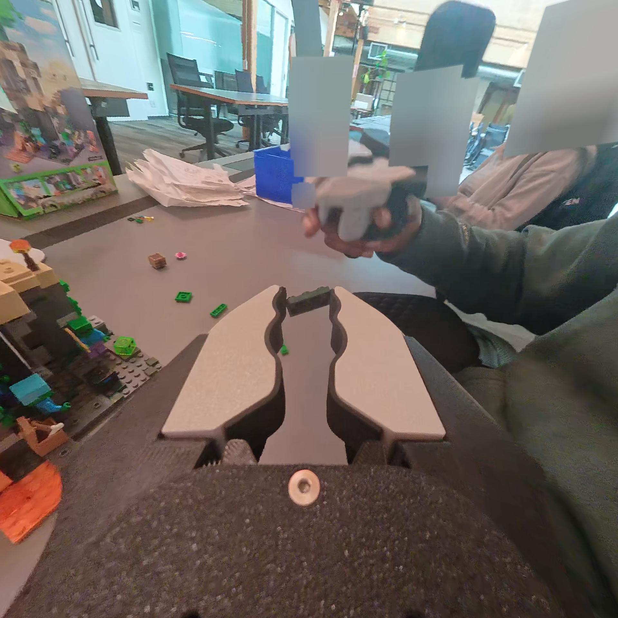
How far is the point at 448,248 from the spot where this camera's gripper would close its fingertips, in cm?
24.7

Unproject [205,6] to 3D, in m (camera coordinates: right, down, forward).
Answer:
(-1.782, -5.190, 4.450)

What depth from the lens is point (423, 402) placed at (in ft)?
0.231

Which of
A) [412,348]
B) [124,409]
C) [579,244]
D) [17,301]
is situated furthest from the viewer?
[579,244]

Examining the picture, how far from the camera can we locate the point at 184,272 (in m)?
0.375

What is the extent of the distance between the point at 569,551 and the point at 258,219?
0.593m

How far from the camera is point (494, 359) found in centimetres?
40.7

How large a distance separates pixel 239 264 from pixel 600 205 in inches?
42.38

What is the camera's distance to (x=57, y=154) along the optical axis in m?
0.433

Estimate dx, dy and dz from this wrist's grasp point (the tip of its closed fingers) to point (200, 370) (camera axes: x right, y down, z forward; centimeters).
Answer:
(-3.1, 2.8, -6.6)

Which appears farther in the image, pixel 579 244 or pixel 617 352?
pixel 579 244

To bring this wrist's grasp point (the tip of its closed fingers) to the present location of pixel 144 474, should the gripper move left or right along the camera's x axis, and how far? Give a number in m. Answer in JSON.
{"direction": "left", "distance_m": 0.033}

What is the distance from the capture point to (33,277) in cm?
18.3

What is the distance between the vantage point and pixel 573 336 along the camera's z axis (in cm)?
22.8

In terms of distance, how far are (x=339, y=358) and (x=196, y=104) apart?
12.896 ft

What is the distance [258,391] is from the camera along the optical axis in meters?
0.072

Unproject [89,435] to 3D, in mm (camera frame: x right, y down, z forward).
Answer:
(-168, 96, 198)

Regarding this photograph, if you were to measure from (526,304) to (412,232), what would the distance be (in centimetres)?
19.5

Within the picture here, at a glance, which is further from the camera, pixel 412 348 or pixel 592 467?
pixel 592 467

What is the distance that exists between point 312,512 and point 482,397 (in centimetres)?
27.1

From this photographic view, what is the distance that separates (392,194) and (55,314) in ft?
0.951

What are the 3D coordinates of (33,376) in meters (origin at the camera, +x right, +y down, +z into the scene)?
(-0.191, 0.047, 0.179)

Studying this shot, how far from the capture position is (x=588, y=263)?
27.6 centimetres

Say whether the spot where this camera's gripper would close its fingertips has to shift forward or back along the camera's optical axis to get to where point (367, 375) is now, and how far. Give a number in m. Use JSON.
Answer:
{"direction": "back", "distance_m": 0.066}

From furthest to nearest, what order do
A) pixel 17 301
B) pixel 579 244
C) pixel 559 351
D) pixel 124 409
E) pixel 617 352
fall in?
pixel 579 244 → pixel 559 351 → pixel 617 352 → pixel 17 301 → pixel 124 409

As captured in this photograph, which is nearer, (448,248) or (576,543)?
(576,543)

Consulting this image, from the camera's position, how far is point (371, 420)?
0.065 meters
